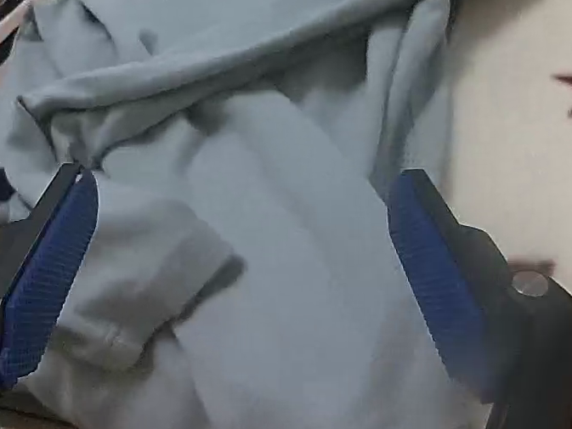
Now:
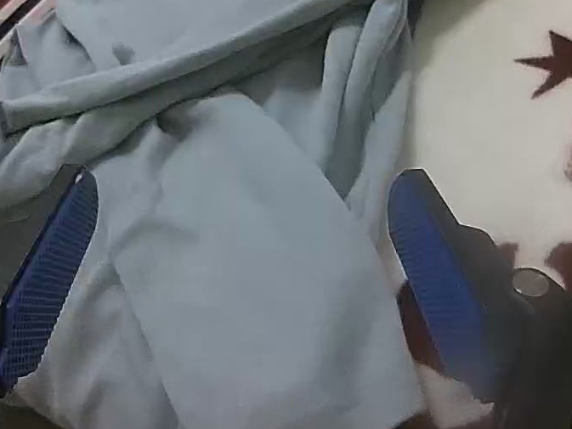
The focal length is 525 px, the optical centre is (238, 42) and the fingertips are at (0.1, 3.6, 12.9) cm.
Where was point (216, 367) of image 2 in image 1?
[253, 377]
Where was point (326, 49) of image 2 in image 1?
[367, 52]
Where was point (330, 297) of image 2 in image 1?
[373, 313]
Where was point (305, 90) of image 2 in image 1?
[342, 89]
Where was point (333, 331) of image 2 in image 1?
[377, 348]
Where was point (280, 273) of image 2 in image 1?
[321, 284]
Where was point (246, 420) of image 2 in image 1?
out of view
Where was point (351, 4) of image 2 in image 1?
[392, 7]
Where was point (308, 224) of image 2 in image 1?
[350, 235]
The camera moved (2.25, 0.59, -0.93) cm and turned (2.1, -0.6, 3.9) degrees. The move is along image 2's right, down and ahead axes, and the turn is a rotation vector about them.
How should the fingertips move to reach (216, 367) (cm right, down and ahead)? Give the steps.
Same point in image 1: (253, 377)
Lens distortion: too large to triangulate
Depth by eye ~ 15.8 cm
Right of the camera ~ -0.8 cm
Down from the camera ~ 11.4 cm
From the fingertips = (right, down, depth) - fingertips = (-0.8, 11.4, 15.8) - (0.1, 3.6, 12.9) = (-0.9, 7.8, 2.9) cm
Would closing now pinch that exact spot? no
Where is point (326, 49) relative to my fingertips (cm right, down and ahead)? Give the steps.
Same point in image 1: (367, 52)
Lens distortion: small
Corrected for the turn = (367, 52) rotated by (-2.1, 0.6, -3.9) degrees = (374, 62)
Parallax in x = 374 - 326 = 48 px
Pixels from centre = 374 - 238 = 136 px
Depth = (focal length * move right - pixels from centre * move ahead) / parallax = (525 * 2.25 - 136 * (-0.93)) / 48 = (1181.25 - (-126.48)) / 48 = 1307.73 / 48 = 27.2 cm
Right of the camera = (x - centre x) * depth / focal length = (326 - 238) * 27.2 / 525 = 4.6 cm
Down from the camera = (y - centre y) * depth / focal length = (49 - 42) * 27.2 / 525 = 0.4 cm
From the fingertips = (right, down, depth) - fingertips = (4.6, 0.4, 27.2) - (0.1, 3.6, 12.9) = (4.5, -3.2, 14.3) cm
Would closing now pinch that exact spot? no
